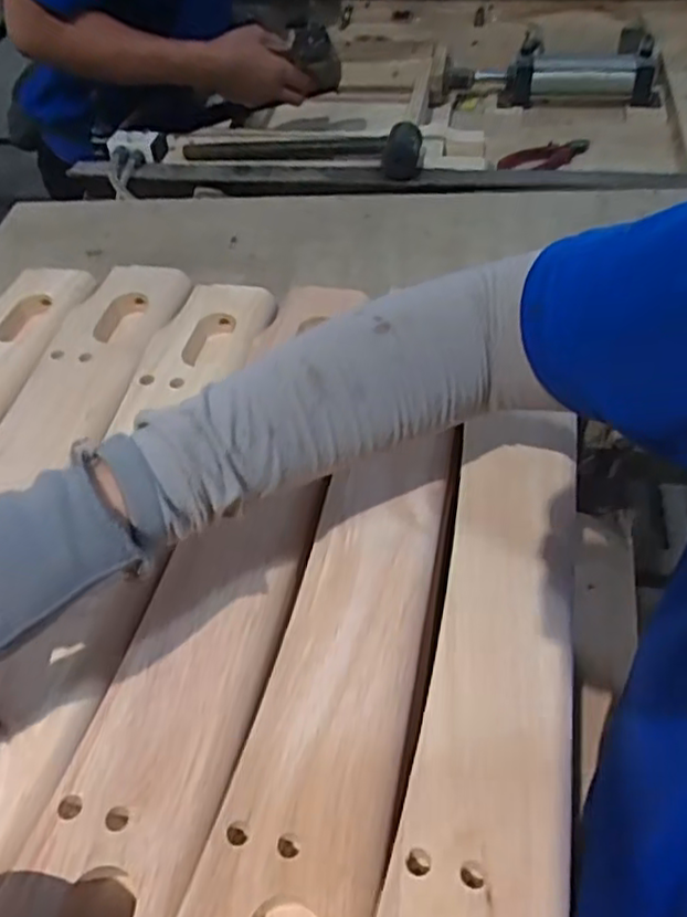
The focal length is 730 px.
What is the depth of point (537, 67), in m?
1.219
